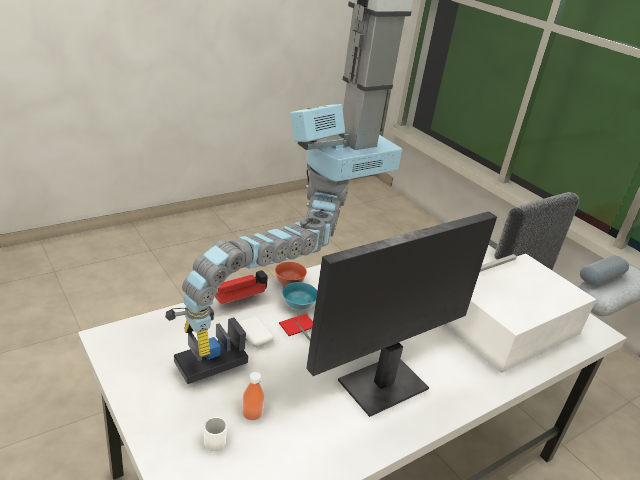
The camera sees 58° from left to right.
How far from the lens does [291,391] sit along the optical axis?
75.20 inches

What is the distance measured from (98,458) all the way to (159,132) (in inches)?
85.77

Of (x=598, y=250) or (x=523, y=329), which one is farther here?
(x=598, y=250)

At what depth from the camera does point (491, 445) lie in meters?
2.794

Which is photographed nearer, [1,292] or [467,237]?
[467,237]

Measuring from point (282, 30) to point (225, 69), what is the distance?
19.33 inches

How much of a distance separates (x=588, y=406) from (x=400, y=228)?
1.883 metres

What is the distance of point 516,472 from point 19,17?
3415mm

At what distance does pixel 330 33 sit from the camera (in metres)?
4.253

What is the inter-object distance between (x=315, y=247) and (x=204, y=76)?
229.0 cm

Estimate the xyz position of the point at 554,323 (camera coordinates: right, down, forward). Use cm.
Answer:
(86.6, 30.8, 214.4)

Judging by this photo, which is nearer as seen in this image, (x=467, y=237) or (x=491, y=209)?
(x=467, y=237)

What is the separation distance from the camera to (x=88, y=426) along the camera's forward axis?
8.588 feet

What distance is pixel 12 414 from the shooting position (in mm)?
2625

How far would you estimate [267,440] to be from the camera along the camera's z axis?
173.4 centimetres

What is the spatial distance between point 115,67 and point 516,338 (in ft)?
9.216

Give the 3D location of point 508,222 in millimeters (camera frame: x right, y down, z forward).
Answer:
(865, -80, 2665)

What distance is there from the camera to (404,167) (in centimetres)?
490.0

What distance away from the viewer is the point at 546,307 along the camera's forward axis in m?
2.171

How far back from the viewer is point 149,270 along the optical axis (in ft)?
11.997

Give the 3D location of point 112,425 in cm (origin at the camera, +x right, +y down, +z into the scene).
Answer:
(-80.3, 71.8, 224.8)

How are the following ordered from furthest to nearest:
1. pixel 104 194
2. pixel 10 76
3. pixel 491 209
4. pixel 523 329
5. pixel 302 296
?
pixel 491 209
pixel 104 194
pixel 10 76
pixel 302 296
pixel 523 329

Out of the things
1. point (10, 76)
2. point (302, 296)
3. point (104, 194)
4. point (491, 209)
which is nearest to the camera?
point (302, 296)
